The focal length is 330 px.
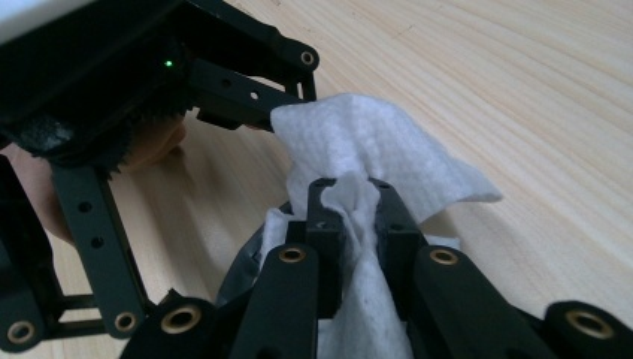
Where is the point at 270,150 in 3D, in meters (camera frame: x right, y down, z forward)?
(-0.025, -0.016, 0.180)

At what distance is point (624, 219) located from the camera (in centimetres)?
12.6

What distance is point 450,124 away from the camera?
16.5cm

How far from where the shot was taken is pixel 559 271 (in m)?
0.12

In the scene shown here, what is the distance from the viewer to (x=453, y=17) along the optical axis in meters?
0.21

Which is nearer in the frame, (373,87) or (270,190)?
(270,190)

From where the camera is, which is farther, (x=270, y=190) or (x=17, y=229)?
(x=270, y=190)

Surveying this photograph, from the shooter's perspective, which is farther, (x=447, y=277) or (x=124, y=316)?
(x=124, y=316)

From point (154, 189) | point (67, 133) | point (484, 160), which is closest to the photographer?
point (67, 133)

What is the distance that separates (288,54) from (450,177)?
2.84 inches

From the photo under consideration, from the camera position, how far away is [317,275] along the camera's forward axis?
6.2 cm

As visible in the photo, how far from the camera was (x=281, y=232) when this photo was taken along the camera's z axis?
8.9cm

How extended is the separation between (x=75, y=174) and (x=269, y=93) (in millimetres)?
61

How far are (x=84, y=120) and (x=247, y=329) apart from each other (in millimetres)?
73

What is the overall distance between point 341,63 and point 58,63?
15.6 centimetres

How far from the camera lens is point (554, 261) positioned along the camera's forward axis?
12.3 cm

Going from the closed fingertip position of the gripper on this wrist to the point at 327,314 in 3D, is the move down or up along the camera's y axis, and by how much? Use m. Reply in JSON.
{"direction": "down", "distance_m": 0.025}

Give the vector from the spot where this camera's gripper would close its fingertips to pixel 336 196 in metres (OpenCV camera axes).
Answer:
(-0.004, -0.002, -0.029)

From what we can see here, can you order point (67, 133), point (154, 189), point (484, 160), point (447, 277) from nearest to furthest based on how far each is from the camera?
point (447, 277) → point (67, 133) → point (484, 160) → point (154, 189)

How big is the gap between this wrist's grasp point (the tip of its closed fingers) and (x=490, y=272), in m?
0.07

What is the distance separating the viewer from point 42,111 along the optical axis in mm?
82

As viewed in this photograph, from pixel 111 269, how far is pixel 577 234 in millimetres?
163

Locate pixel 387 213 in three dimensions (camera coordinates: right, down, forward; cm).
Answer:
(1.7, 0.8, 7.8)

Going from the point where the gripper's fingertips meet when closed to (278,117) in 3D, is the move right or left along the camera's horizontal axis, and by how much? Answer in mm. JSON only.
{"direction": "left", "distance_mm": 20}

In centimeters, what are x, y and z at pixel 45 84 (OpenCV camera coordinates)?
(-6.6, -2.3, 7.8)

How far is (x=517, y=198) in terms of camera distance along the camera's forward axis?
139 mm

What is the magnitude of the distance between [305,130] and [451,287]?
52 millimetres
